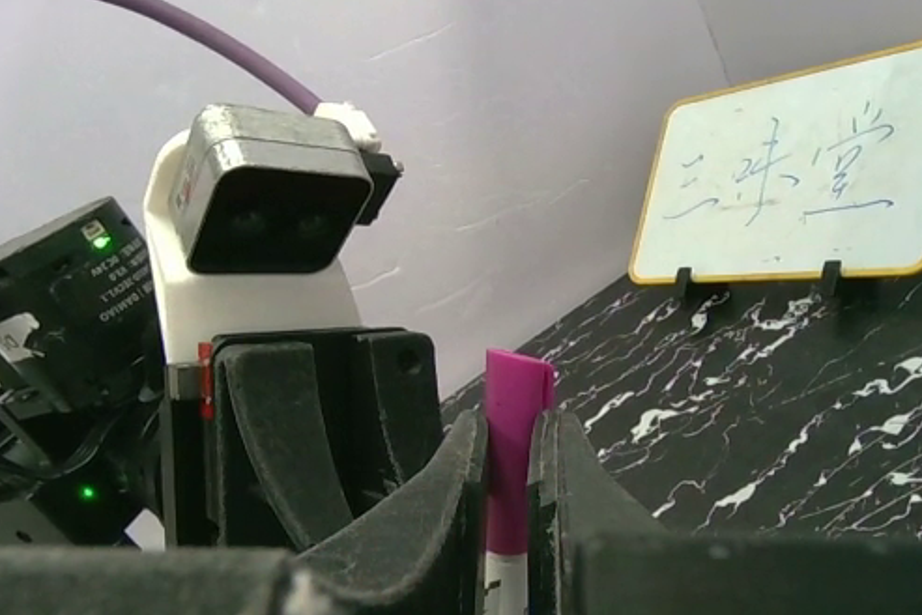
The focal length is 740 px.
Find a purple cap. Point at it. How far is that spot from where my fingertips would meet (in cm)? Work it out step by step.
Where the fingertips would meet: at (518, 424), depth ≈ 14.9 cm
Purple cap: at (517, 380), depth ≈ 14.5 cm
Forward = object depth - fingertip depth = 14.5 - 14.9 = -0.4 cm
Right of the fingertips ≈ 0.0 cm
Down from the fingertips ≈ -0.9 cm
Total distance = sqrt(forward^2 + right^2 + down^2) = sqrt((-0.4)^2 + 0.0^2 + (-0.9)^2) = 1.0 cm
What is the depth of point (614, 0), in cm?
79.0
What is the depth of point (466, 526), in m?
0.087
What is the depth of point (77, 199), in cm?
62.8
